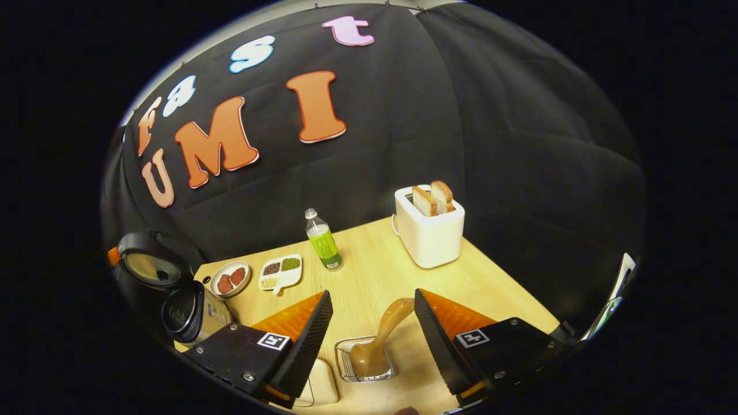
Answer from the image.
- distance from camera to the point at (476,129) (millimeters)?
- Roughly 599 millimeters.
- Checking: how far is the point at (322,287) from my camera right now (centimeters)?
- Roughly 44.3 centimeters.
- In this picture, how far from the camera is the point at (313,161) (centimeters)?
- Roughly 60.2 centimeters.
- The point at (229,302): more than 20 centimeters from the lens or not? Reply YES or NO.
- YES.
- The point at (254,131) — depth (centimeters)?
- Roughly 49.0 centimeters.
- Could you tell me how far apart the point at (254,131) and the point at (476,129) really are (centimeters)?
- Roughly 85.1 centimeters.
